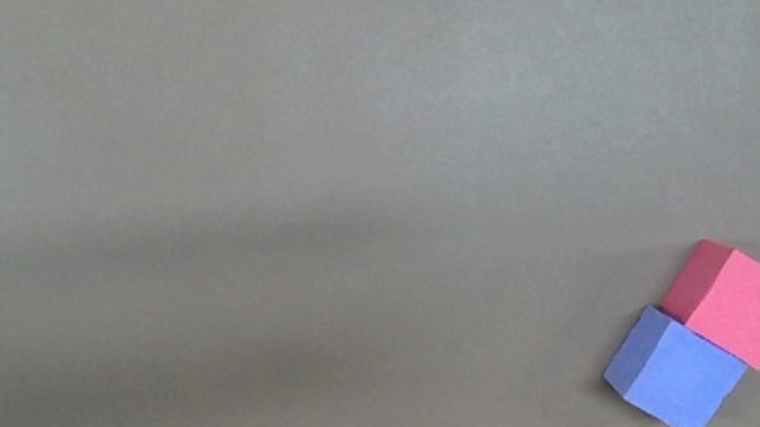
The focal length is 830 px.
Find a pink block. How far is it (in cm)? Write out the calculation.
Pixel: (726, 295)
Endpoints: (710, 341), (758, 263)
Apparent size = sqrt((758 - 710)^2 + (341 - 263)^2) = 92 px
Real size ≈ 5.9 cm
Distance from the camera = focal length * real size / apparent size = 830 * 5.9 / 92 = 53.2 cm
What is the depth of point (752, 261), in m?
0.532
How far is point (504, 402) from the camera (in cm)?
60.8
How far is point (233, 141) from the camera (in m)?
0.589
